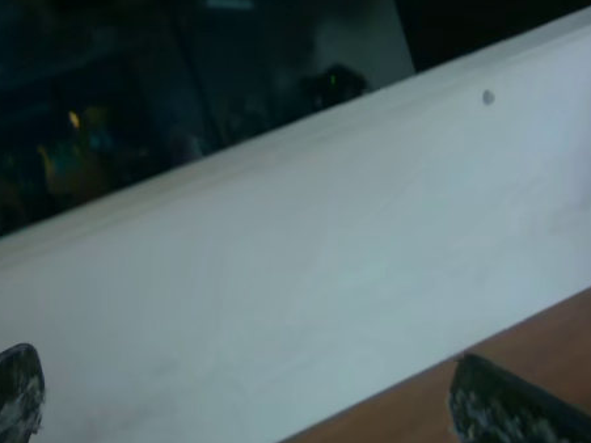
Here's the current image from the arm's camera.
The white wall strip at 294,247 sits 55.1 cm from the camera.
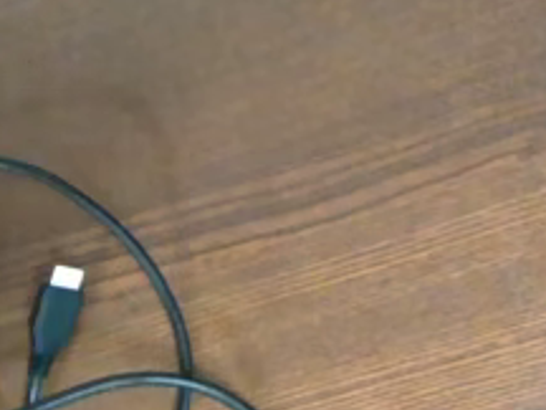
The plug at 61,299 sits 39.9 cm from the camera.
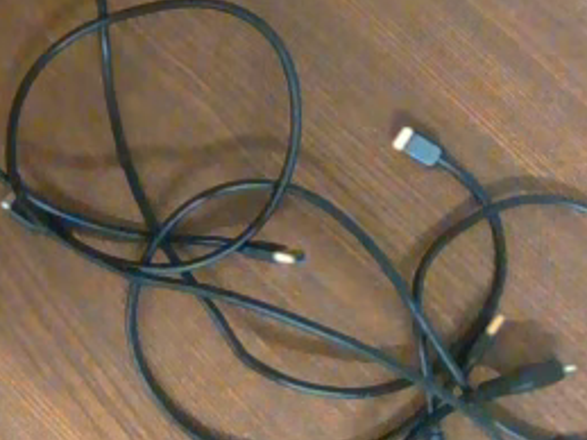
The surface at 225,418 sits 40.4 cm from the camera.
